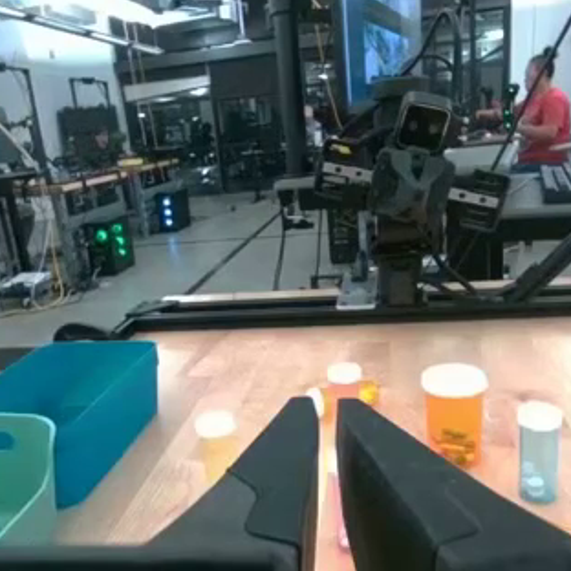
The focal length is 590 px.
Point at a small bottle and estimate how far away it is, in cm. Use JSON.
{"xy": [538, 416], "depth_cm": 37.1}
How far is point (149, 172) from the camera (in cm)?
541.1
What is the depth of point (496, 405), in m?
0.52
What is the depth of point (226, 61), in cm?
518.5
